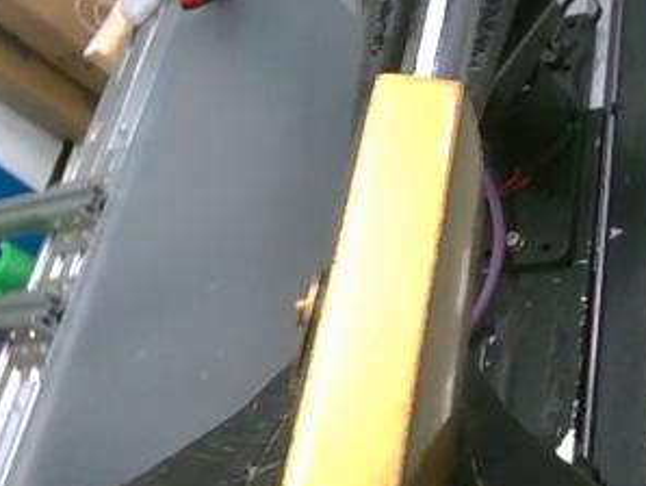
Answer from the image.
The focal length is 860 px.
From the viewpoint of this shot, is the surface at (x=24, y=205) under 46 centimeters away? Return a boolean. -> False
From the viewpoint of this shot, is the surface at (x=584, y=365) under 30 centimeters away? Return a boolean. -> False
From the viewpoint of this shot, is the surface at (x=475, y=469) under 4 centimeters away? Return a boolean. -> False
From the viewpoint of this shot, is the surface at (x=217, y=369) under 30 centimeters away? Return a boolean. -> False
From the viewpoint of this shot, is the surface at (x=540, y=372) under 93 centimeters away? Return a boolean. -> True
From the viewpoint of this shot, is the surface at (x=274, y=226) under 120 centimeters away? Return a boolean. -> True
